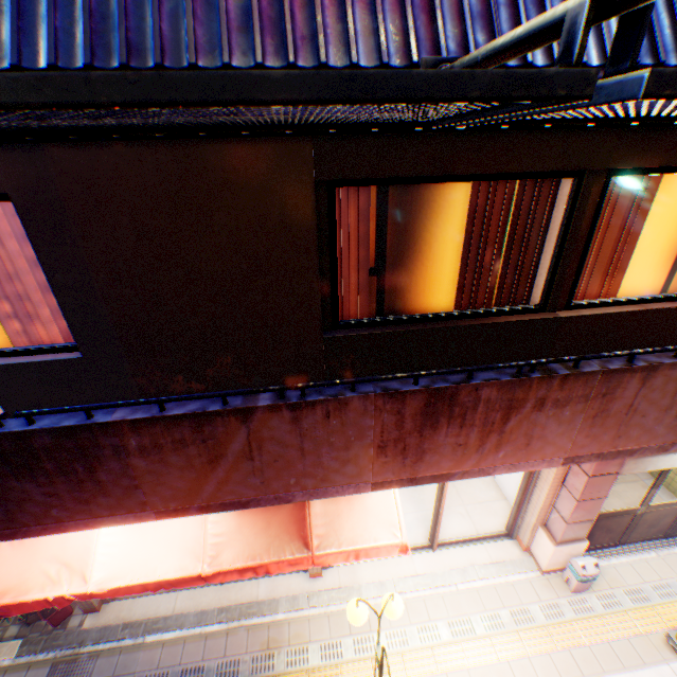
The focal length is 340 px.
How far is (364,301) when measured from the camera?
4187mm

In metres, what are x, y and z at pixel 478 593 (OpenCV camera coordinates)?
(2.55, 4.65, 6.18)

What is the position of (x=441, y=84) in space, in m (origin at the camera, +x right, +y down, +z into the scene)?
(0.26, -0.63, 0.84)

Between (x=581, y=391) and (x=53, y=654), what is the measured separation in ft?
28.6

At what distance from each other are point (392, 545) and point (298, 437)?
101 inches

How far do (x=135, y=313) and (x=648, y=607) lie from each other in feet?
30.5

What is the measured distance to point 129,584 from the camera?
3992mm

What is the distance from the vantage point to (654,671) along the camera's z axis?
521 cm

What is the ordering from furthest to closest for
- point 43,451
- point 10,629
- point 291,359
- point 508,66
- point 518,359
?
point 10,629 > point 518,359 > point 291,359 > point 43,451 > point 508,66

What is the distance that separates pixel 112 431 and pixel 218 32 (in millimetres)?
2666

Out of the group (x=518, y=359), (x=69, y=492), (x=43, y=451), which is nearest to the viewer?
(x=43, y=451)

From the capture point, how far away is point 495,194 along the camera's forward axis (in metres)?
3.78

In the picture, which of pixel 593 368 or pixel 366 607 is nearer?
pixel 593 368

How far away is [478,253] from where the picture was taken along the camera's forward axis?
408 cm

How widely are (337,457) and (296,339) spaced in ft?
4.76

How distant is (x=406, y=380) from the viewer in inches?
112

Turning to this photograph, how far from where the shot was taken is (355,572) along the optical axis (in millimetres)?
6540

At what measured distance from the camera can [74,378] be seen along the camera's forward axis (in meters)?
3.77

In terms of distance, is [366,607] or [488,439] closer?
[488,439]

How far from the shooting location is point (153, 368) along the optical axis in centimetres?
383

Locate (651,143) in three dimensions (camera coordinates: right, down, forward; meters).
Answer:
(3.12, -1.94, 3.38)

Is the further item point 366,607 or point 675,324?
point 675,324

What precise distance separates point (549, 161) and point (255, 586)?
796 cm
